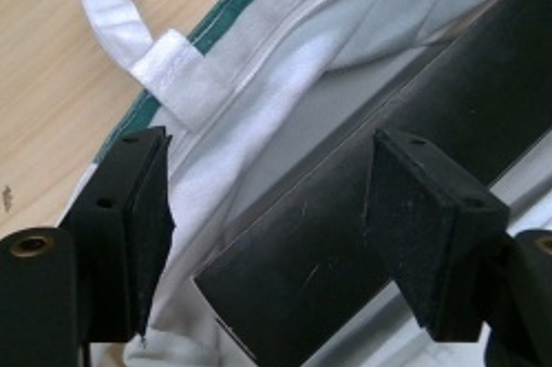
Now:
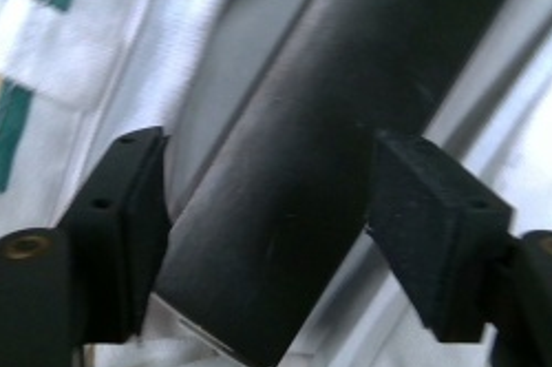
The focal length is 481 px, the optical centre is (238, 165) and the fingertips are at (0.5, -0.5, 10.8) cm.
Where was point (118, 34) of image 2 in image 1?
[233, 81]
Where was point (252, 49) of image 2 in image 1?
[320, 124]
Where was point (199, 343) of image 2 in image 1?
[212, 352]
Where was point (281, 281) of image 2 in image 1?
[309, 308]
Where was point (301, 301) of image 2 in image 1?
[322, 328]
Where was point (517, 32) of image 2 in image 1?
[542, 169]
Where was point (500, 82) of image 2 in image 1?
[519, 205]
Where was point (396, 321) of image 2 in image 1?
out of view
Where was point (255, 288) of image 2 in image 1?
[287, 308]
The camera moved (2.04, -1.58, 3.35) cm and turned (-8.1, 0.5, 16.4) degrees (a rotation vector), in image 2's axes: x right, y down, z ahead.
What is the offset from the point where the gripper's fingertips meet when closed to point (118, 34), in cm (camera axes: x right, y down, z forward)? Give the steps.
Same point in image 1: (233, 81)
Lens distortion: small
With the camera's turn undone = (233, 81) rotated by (8.1, -0.5, -16.4) degrees = (194, 15)
Parallax in x = 194 - 118 = 76 px
Pixels from centre = 194 - 238 = -44 px
Depth = (focal length * move right - pixels from centre * move ahead) / parallax = (481 * 2.04 - (-44) * 3.35) / 76 = (981.24 - (-147.4)) / 76 = 1128.64 / 76 = 14.9 cm
Right of the camera = (x - centre x) * depth / focal length = (118 - 238) * 14.9 / 481 = -3.7 cm
Down from the camera = (y - centre y) * depth / focal length = (34 - 165) * 14.9 / 481 = -4.1 cm
From the fingertips = (right, down, depth) - fingertips = (-3.7, -4.1, 14.9) - (0.5, -0.5, 10.8) = (-4.2, -3.6, 4.1) cm
Between the fingers? no
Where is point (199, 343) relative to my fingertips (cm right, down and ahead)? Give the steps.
Same point in image 1: (212, 352)
Lens distortion: small
With the camera's turn undone = (212, 352) rotated by (8.1, -0.5, -16.4) degrees = (251, 279)
Parallax in y = 279 - 343 = -64 px
Pixels from centre = 279 - 165 = 114 px
Depth = (focal length * move down - pixels from centre * move ahead) / parallax = (481 * (-1.58) - 114 * 3.35) / (-64) = (-759.98 - 381.9) / (-64) = -1141.88 / (-64) = 17.8 cm
Right of the camera = (x - centre x) * depth / focal length = (199 - 238) * 17.8 / 481 = -1.4 cm
Down from the camera = (y - centre y) * depth / focal length = (343 - 165) * 17.8 / 481 = 6.6 cm
From the fingertips = (right, down, depth) - fingertips = (-1.4, 6.6, 17.8) - (0.5, -0.5, 10.8) = (-1.9, 7.1, 7.0) cm
Between the fingers? no
